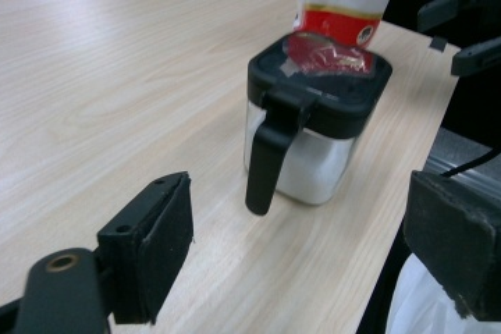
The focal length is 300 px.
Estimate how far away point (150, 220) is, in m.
0.07
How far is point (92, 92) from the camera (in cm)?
27.0
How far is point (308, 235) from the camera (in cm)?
20.2
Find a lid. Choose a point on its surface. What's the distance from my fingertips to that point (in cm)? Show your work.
Where the fingertips would meet: at (301, 187), depth ≈ 11.4 cm
Lid: at (337, 73), depth ≈ 18.3 cm
Forward = object depth - fingertip depth = 18.3 - 11.4 = 6.9 cm
Right of the fingertips ≈ 2.8 cm
Down from the fingertips ≈ -6.5 cm
Straight-line distance = √(forward² + right² + down²) = √(6.9² + 2.8² + (-6.5)²) = 9.9 cm
